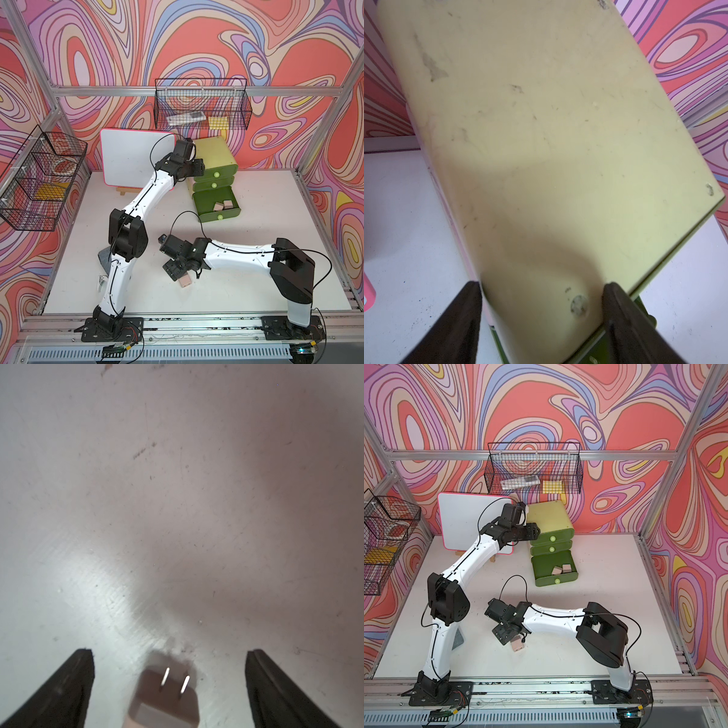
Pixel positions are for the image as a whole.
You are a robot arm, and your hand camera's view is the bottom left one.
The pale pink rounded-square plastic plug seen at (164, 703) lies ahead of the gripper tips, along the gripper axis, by 5 mm.
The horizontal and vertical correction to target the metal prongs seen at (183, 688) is 5 mm right and 52 mm down.
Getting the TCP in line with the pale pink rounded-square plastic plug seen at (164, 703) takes 7 mm left and 42 mm down.
